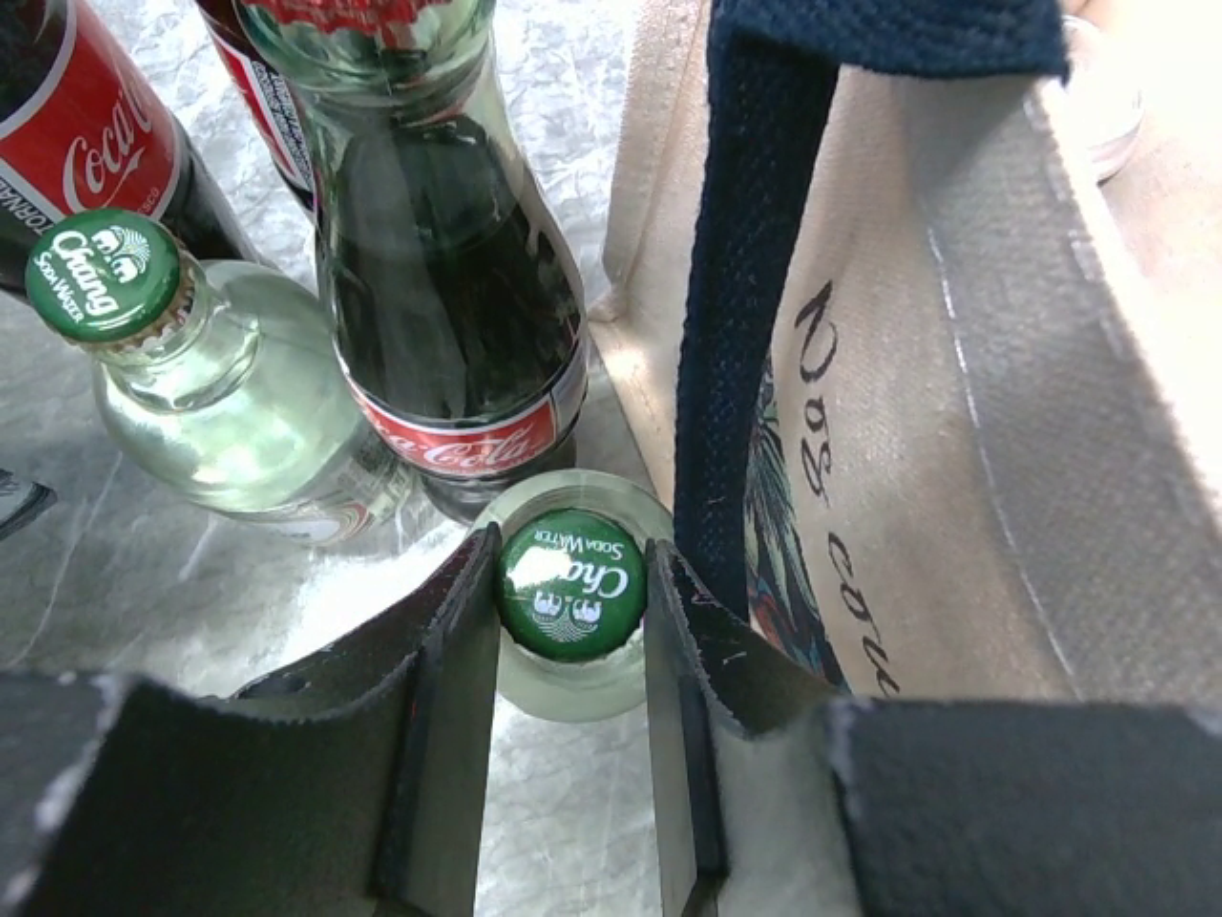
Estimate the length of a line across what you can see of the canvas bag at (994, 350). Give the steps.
Real size: about 20.4 cm
Endpoints: (602, 350), (1209, 350)
Apparent size = 1209 - 602 = 607 px
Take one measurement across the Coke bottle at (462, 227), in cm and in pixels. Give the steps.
Real size: about 4.0 cm
Endpoints: (321, 269), (543, 204)
Apparent size = sqrt((543 - 321)^2 + (269 - 204)^2) = 231 px
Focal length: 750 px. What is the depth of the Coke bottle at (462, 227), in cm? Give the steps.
Distance = focal length * real size / apparent size = 750 * 4.0 / 231 = 13.0 cm
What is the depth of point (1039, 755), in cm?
3.2
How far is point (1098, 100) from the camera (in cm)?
19.0
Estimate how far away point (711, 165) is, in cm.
8.1
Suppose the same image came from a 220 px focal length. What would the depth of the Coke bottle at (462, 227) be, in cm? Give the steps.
Distance = focal length * real size / apparent size = 220 * 4.0 / 231 = 3.8 cm
